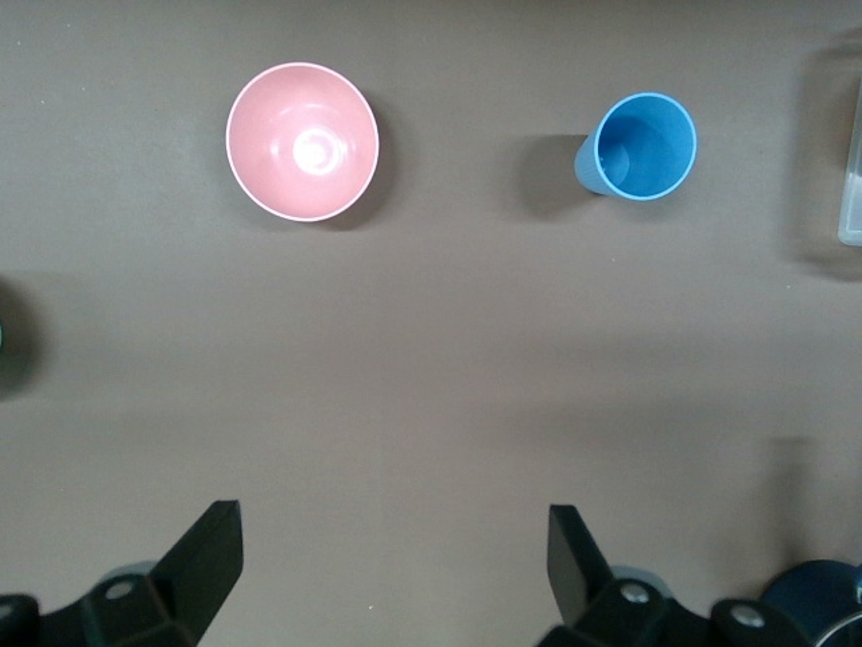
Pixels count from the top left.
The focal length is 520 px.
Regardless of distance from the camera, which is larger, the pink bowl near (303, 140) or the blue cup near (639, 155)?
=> the pink bowl
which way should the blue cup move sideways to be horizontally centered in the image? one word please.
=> left
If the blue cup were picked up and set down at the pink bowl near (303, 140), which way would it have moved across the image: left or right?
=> left
